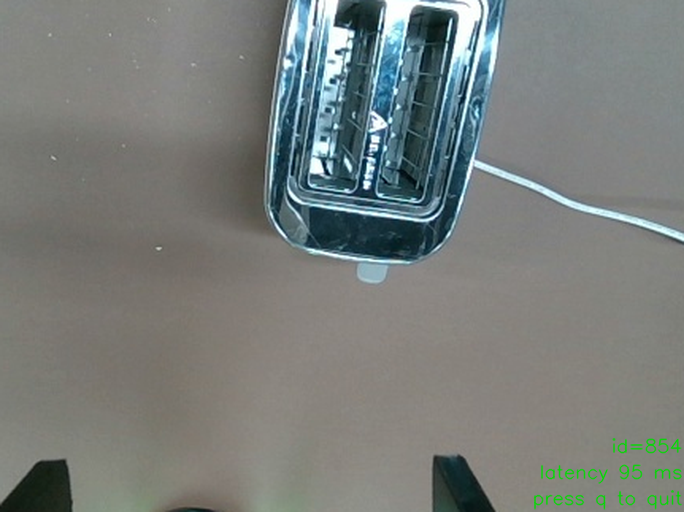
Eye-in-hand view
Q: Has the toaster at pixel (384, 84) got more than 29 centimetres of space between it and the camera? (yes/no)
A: yes
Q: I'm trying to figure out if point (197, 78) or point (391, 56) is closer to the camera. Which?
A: point (391, 56)
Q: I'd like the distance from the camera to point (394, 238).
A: approximately 47.2 centimetres
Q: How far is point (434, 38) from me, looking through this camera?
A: approximately 45.5 centimetres
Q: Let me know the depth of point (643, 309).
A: approximately 71.2 centimetres
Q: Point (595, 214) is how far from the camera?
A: approximately 67.3 centimetres
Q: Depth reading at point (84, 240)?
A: approximately 63.2 centimetres
